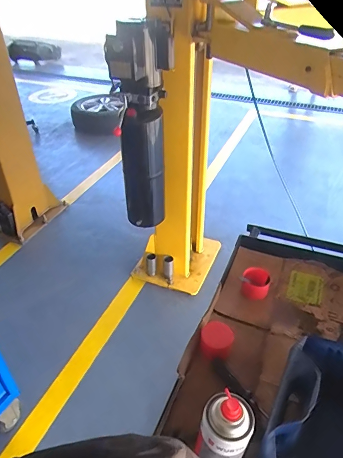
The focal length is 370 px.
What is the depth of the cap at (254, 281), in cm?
87.7
